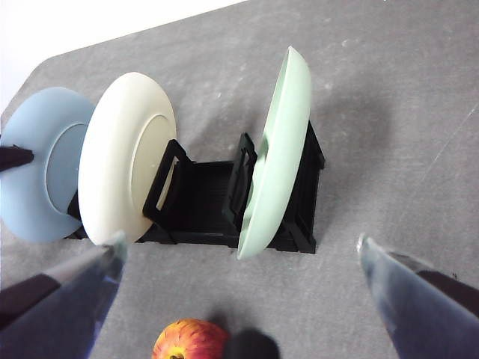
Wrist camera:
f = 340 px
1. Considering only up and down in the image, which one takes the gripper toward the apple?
Down
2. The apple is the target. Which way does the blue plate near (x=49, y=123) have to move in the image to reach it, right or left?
Right
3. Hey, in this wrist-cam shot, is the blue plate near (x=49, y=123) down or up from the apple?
Up
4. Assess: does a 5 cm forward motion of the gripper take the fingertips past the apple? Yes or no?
No
